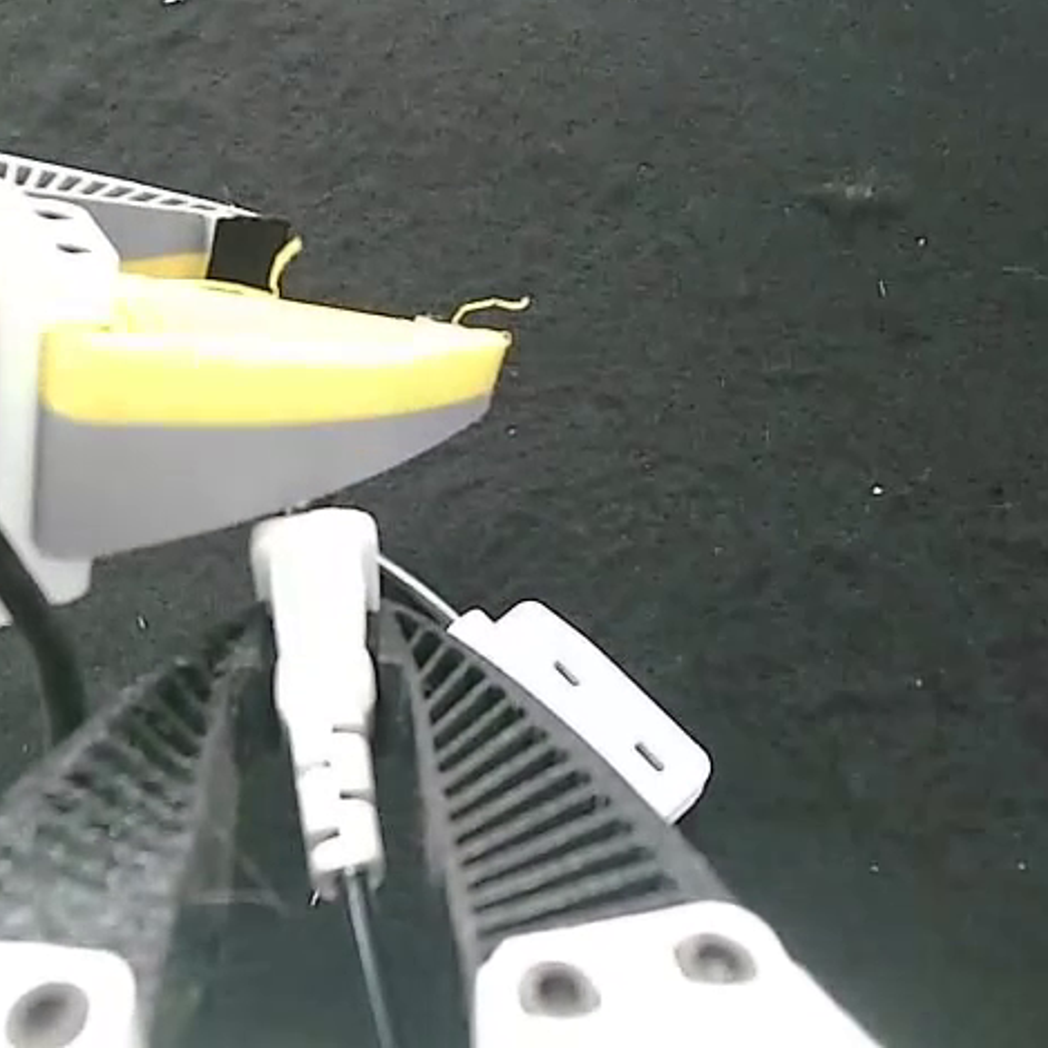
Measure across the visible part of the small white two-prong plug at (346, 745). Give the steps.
True span ≈ 4.3 cm
Edges: (308, 513), (369, 879)
Span in the image = sqrt((369 - 308)^2 + (879 - 513)^2) = 371 px
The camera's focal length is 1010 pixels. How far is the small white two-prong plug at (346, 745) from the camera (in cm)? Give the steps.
Distance = focal length * true span / span in the image = 1010 * 4.3 / 371 = 11.7 cm
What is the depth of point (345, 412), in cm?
11.5
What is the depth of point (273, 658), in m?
0.12
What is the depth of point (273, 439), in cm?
11.3
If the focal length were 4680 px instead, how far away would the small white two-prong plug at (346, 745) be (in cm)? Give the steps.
Distance = focal length * true span / span in the image = 4680 * 4.3 / 371 = 54.2 cm
